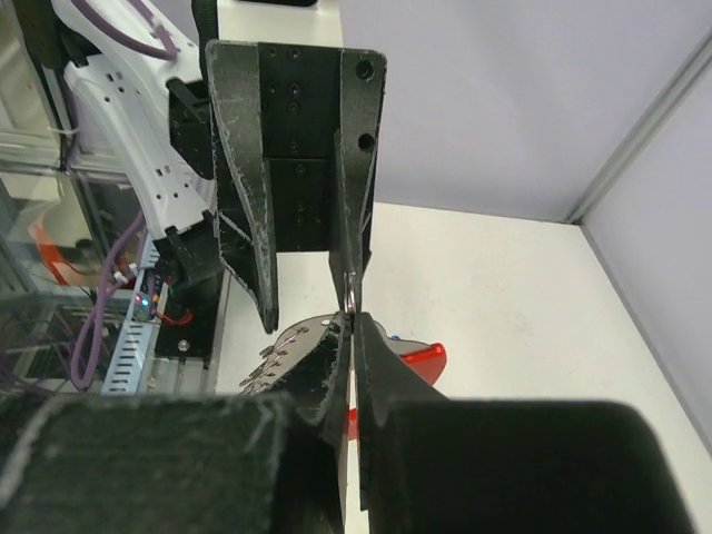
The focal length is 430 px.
From where this photo was taken, how far away is point (154,503)?
2.9cm
From where this photo was taken, how far away is point (571,227)?
92.2cm
From where this photo was taken, how far away is point (155,292)?
60.8cm
From where this photo was taken, how far away is point (493,269)?
78.2cm
From where this photo was taken, how far away is point (310,170)?
21.7cm
From where this photo was taken, how far away is point (236,267)?
20.4cm
